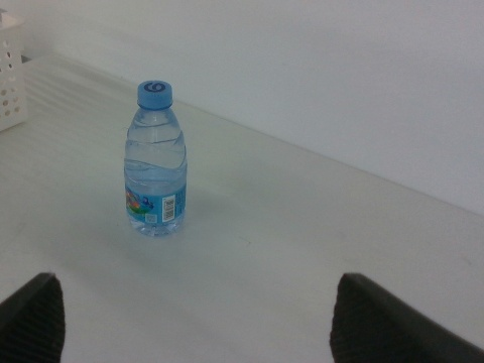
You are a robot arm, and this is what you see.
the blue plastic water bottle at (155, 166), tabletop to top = 6.6 inches.
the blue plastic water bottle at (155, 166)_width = 2.3 inches.
